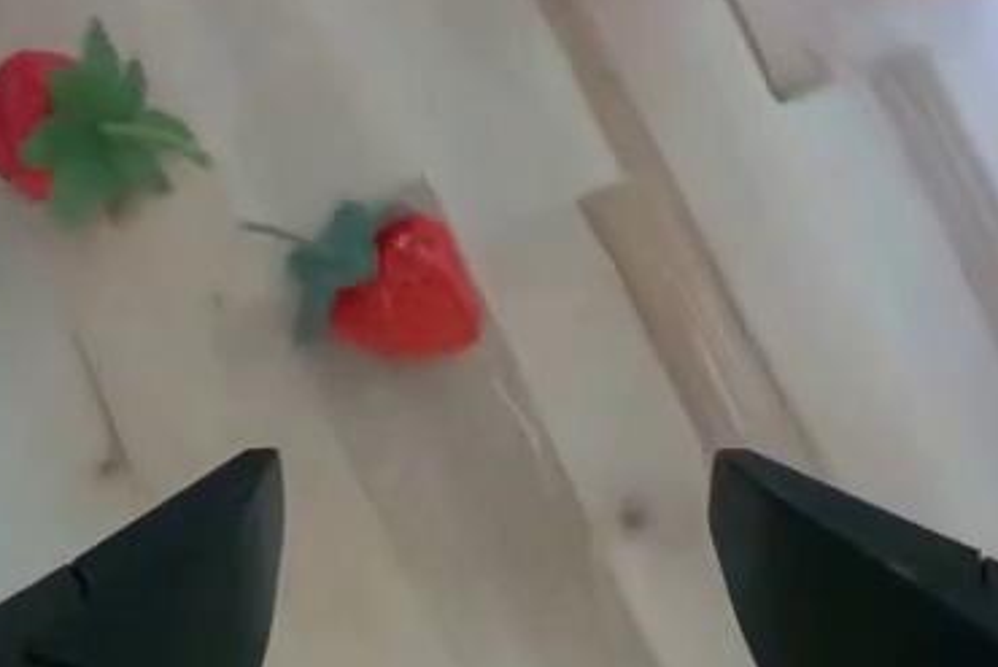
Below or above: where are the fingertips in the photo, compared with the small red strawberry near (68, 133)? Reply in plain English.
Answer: The fingertips appear below the small red strawberry near (68, 133) in the photo.
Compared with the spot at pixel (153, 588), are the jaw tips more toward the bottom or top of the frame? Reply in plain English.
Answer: The jaw tips are nearer the top of the frame than the spot at pixel (153, 588).
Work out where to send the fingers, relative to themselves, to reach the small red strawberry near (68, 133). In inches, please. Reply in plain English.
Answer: My fingers reach the small red strawberry near (68, 133) once I move 3 inches to the left, 1 inch up and 3 inches forward.
